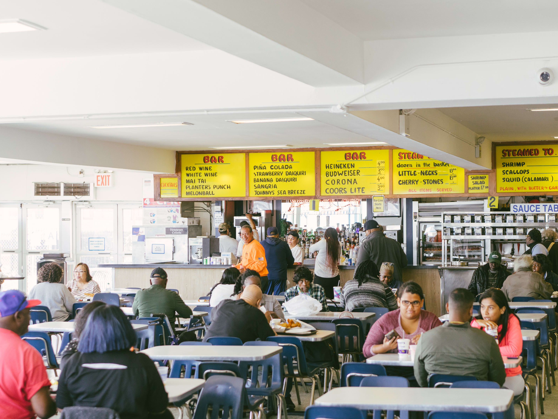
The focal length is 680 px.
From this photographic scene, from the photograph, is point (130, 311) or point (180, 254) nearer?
point (130, 311)

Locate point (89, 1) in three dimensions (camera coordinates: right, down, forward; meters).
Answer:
(-1.14, -1.24, 4.10)

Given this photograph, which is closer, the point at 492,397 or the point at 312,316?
the point at 492,397

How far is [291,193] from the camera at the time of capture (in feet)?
34.8

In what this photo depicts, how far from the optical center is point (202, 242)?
11468mm

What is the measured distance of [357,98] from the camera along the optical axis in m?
5.04

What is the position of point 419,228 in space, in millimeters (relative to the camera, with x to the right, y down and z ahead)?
(2341, 325, 11273)

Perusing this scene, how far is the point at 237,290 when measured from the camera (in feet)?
22.0

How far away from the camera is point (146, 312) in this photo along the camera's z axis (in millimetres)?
6968

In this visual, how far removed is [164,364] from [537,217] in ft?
22.0

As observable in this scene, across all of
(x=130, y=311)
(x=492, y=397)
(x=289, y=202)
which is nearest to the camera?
(x=492, y=397)

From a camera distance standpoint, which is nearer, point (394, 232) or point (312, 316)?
point (312, 316)

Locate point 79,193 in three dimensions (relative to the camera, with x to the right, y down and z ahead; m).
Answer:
(-3.85, -0.30, 13.17)

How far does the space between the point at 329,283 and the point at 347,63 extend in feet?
17.8

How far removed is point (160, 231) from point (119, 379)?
29.4 feet

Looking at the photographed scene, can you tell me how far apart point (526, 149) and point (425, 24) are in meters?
6.10

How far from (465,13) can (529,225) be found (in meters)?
6.82

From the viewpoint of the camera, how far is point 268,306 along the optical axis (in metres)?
6.31

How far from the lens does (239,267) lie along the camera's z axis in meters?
9.43

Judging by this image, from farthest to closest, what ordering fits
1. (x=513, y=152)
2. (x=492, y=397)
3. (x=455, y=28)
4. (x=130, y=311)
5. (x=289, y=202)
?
1. (x=289, y=202)
2. (x=513, y=152)
3. (x=130, y=311)
4. (x=455, y=28)
5. (x=492, y=397)

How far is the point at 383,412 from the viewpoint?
14.9 ft

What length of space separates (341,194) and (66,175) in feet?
19.1

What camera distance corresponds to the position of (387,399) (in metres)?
3.28
